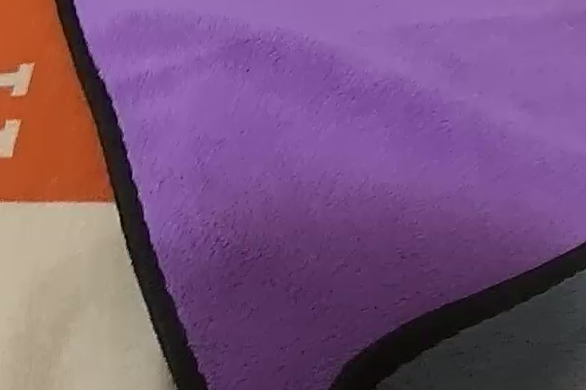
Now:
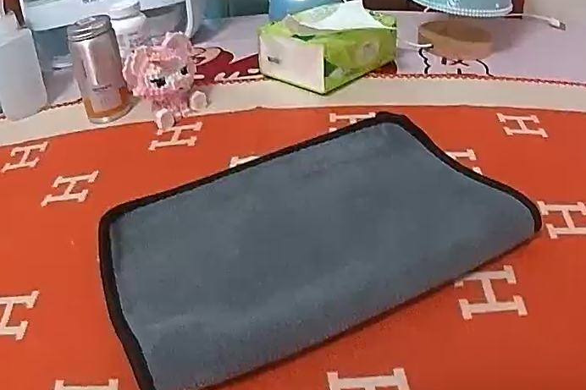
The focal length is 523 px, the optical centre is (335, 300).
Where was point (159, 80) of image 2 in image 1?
out of view
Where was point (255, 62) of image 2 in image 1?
out of view
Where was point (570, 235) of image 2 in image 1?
out of view
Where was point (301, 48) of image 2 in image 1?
out of view
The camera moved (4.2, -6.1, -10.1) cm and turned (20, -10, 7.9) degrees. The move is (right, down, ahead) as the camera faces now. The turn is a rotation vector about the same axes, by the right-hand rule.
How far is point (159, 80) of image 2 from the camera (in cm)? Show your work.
In image 1: out of view, so can't triangulate
Depth by eye ≈ 45.8 cm
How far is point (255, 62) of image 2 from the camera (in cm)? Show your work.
In image 1: out of view, so can't triangulate
Depth by eye ≈ 59.2 cm
